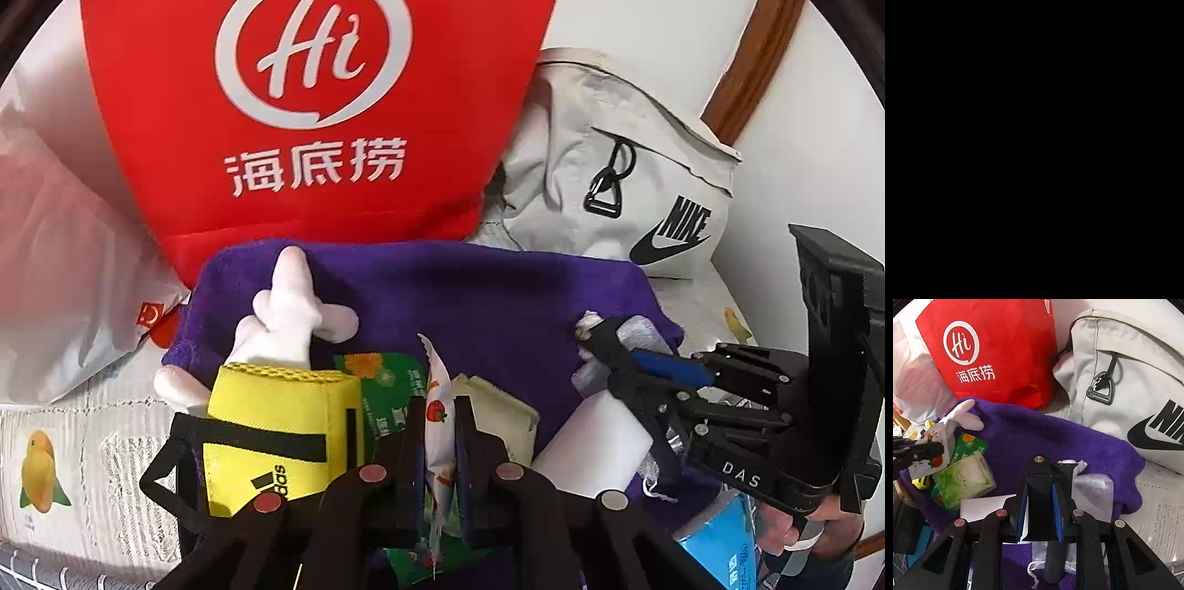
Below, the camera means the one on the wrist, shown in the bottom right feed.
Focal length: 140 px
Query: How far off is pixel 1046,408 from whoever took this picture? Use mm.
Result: 249 millimeters
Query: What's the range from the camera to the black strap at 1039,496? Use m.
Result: 0.11 meters
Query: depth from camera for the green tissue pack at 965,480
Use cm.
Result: 15 centimeters
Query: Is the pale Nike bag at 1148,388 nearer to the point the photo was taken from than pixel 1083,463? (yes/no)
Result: yes
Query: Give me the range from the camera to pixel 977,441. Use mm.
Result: 208 millimeters
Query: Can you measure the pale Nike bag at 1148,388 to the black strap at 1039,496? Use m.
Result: 0.16 meters
